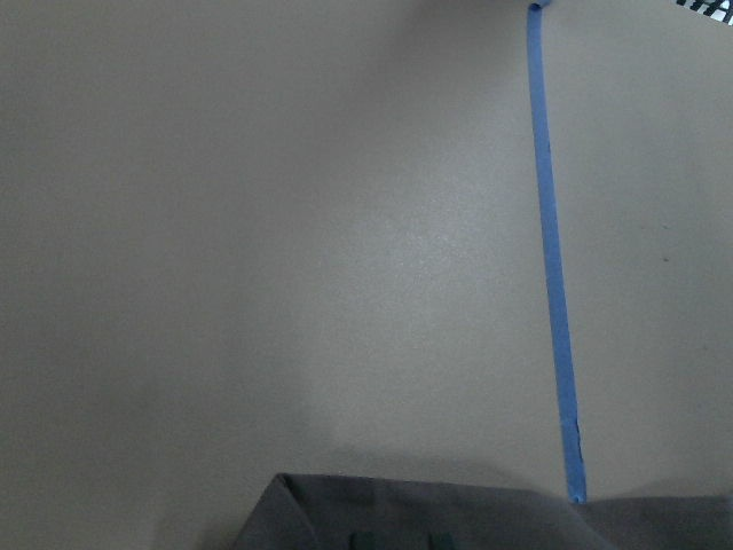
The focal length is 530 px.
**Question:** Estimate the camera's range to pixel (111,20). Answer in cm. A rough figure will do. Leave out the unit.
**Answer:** 24

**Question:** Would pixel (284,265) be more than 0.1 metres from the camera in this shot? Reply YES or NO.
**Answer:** YES

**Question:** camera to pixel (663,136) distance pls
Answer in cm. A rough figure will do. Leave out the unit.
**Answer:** 33

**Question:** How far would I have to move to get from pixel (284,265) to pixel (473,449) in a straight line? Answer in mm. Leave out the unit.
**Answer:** 109

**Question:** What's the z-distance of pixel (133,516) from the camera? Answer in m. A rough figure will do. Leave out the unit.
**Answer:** 0.17

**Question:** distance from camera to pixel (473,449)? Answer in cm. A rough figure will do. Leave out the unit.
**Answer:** 22

